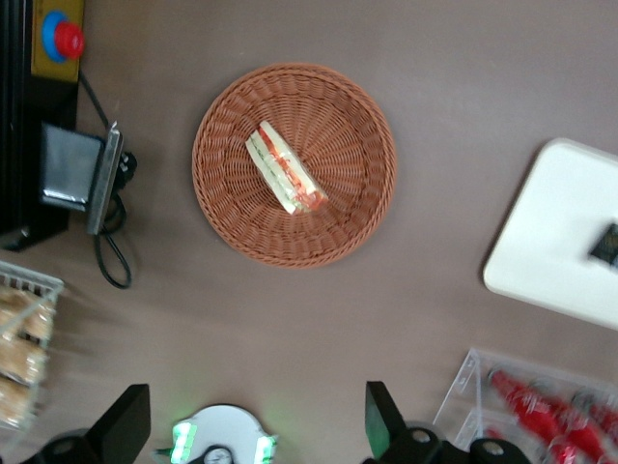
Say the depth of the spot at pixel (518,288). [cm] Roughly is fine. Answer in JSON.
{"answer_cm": 66}
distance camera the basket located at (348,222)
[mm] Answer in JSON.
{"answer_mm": 593}
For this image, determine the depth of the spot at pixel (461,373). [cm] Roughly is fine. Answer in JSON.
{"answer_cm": 71}
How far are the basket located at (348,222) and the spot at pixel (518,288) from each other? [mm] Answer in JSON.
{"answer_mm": 337}
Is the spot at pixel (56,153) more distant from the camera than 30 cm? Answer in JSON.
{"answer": true}
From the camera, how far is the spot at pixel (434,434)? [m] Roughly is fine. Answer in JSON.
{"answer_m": 0.10}
